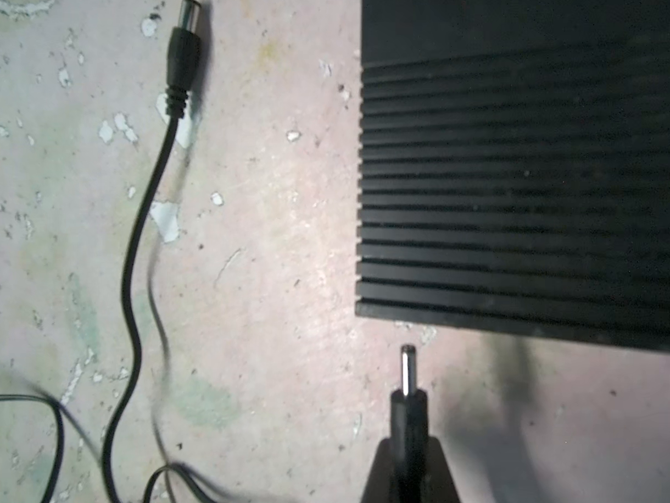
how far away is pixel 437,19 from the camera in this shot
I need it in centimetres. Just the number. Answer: 7.2
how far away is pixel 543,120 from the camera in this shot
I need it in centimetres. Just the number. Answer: 6.3
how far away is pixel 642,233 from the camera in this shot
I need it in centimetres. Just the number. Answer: 5.7
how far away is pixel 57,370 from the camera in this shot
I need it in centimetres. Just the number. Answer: 19.1
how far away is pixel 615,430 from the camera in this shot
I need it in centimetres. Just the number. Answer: 8.2
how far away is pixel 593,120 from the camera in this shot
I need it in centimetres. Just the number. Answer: 5.9
